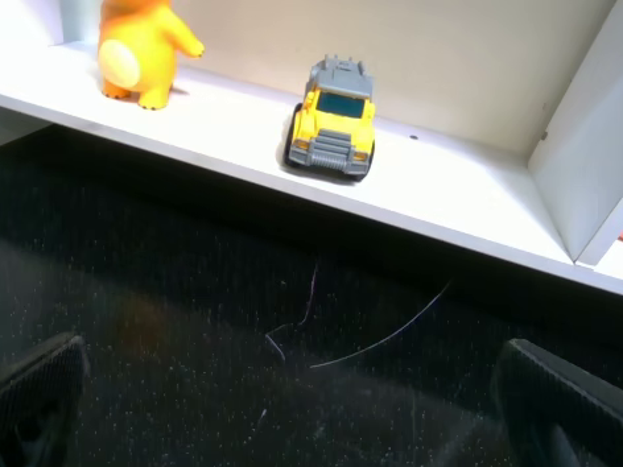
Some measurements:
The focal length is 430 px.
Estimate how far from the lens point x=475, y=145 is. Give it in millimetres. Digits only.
452
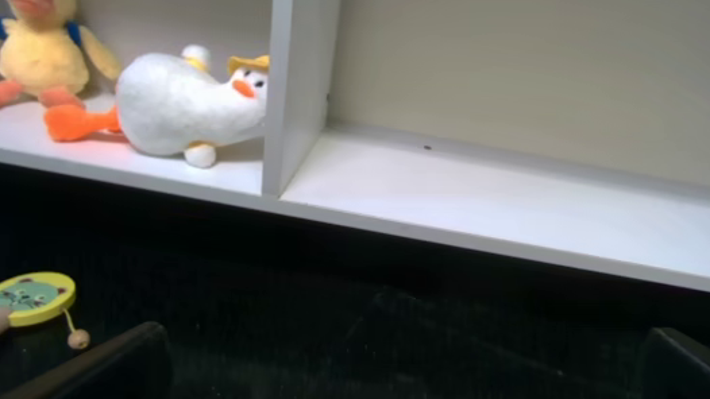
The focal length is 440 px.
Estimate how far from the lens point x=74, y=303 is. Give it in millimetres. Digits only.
324
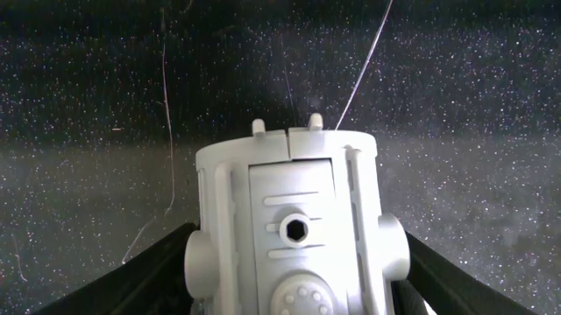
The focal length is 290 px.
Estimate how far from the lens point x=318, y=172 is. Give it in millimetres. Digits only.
71
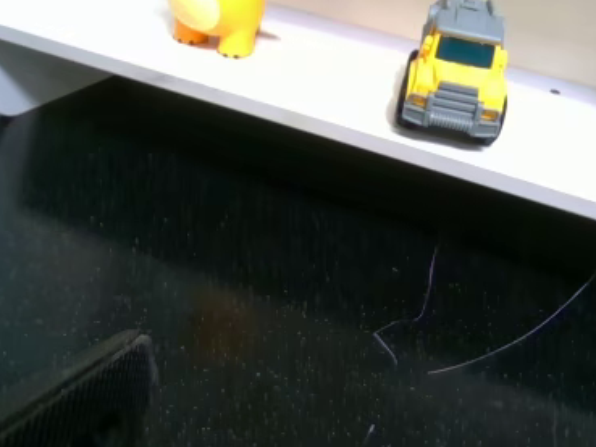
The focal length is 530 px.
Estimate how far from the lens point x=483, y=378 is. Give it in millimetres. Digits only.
280
